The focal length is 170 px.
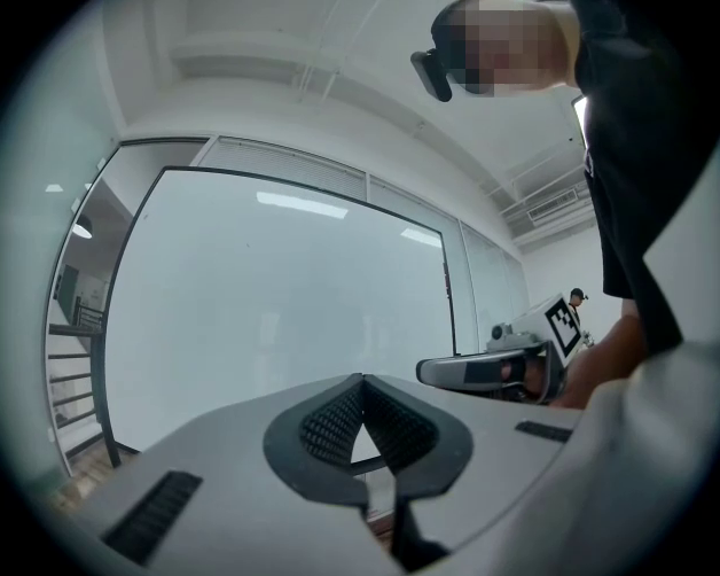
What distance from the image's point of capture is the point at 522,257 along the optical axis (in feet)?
8.754

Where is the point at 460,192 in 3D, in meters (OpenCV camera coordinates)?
(1.296, -1.247, 1.887)

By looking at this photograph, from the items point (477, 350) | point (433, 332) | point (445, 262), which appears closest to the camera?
point (433, 332)

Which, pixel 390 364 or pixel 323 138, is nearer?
pixel 390 364

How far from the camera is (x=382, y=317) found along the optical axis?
0.550m

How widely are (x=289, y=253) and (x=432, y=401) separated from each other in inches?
19.16

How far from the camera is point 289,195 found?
1.649 ft

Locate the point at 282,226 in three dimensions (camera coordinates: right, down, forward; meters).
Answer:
(-0.229, -0.182, 0.473)

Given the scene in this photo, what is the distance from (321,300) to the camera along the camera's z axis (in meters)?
0.478

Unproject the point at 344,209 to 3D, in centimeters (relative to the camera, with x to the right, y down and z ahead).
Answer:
(-5.5, -27.9, 58.0)

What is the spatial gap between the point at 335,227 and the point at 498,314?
2036 millimetres

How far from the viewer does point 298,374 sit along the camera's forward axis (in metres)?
0.405

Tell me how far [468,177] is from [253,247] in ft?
10.294

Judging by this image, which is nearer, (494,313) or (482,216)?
(494,313)

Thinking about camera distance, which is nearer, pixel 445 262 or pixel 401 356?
pixel 401 356

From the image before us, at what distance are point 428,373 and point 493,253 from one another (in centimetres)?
253.1

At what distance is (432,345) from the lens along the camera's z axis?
0.612 m

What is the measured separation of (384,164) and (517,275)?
274.2 cm

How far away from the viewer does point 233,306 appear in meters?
0.375

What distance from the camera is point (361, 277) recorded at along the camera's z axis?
550mm

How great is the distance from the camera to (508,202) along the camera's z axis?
7.999 feet

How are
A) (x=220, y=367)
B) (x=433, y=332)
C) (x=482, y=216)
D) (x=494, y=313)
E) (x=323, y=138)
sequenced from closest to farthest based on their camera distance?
(x=220, y=367) → (x=433, y=332) → (x=323, y=138) → (x=494, y=313) → (x=482, y=216)

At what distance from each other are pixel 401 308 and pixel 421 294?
11.4 cm
